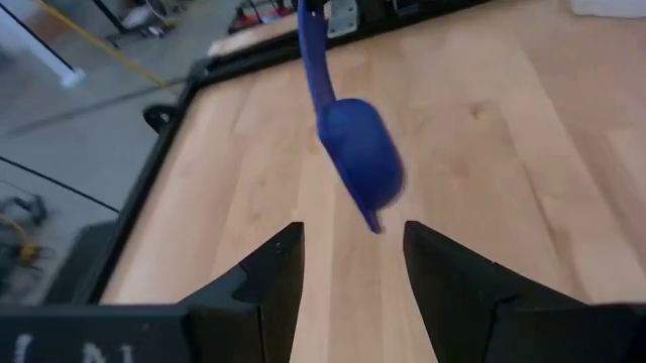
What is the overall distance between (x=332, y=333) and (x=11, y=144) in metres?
4.341

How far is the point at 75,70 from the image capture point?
3854mm

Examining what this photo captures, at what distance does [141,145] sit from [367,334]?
249.2 cm

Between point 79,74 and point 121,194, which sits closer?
point 121,194

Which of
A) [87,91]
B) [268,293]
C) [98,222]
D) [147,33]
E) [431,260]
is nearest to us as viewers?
[268,293]

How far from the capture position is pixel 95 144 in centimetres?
260.7

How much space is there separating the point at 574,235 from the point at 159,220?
1.521 feet

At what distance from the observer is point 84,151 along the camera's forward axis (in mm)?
2599

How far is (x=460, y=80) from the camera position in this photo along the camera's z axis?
398 mm

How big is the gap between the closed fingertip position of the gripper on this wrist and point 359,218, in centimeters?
22.7

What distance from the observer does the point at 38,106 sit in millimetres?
3643

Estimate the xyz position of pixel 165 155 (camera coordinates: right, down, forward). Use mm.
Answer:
(-263, -48, 532)

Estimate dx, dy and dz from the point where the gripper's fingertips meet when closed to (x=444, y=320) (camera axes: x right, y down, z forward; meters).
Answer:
(0.019, 0.014, -0.031)

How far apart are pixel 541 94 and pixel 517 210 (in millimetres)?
147

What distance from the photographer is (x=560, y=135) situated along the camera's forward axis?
30.8cm

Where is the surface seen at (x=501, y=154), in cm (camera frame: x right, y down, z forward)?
(17.2, -2.9, 31.9)

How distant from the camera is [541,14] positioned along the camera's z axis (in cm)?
41.5

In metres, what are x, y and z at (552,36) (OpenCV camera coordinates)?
(0.270, -0.177, 0.386)

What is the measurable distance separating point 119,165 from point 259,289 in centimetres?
263.3

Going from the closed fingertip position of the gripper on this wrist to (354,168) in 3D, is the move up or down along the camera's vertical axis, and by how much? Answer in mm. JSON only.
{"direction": "up", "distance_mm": 25}

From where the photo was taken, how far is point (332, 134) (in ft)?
0.394

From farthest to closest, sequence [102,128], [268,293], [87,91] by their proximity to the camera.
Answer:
1. [87,91]
2. [102,128]
3. [268,293]

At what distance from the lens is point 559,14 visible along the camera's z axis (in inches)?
15.86

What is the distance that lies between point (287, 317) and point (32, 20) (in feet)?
19.860

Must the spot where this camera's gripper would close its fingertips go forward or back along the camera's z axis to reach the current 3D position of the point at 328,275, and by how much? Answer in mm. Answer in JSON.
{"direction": "forward", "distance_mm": 200}

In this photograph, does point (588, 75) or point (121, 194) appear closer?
point (588, 75)

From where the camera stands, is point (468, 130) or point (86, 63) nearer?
point (468, 130)
